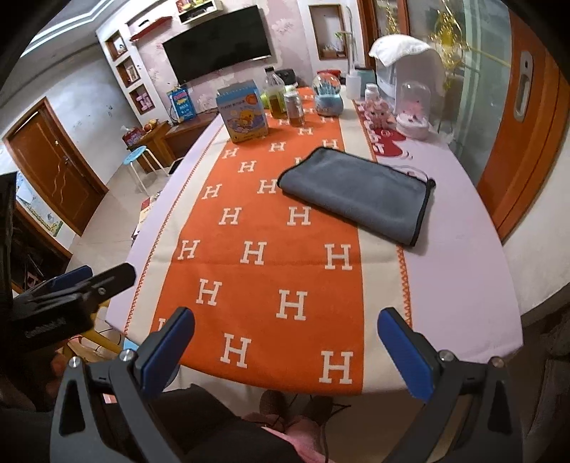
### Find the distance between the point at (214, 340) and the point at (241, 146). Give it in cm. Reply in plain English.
About 55.6 centimetres.

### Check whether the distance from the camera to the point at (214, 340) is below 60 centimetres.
Yes

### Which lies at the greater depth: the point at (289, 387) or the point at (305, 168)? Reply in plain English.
the point at (305, 168)

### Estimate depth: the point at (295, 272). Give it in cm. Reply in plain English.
I'd estimate 35.0 centimetres.

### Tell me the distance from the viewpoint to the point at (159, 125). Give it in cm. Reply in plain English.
Roughly 205.0 centimetres.

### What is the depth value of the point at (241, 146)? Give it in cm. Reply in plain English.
Looks like 62.3 centimetres.

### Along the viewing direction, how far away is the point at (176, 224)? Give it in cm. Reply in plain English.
48.1 centimetres.

